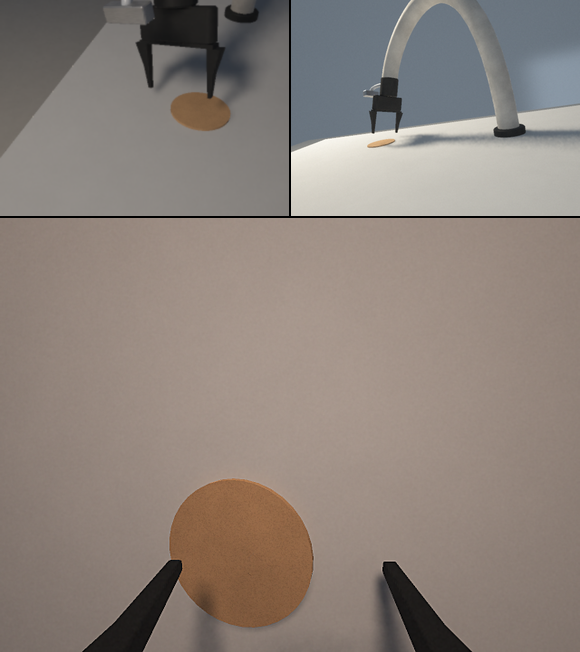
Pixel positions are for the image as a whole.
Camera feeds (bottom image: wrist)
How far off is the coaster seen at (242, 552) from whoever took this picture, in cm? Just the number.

18.9

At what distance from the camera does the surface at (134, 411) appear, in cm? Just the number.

20.2

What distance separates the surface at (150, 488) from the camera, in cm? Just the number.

20.5

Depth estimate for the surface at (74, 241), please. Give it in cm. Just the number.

20.0

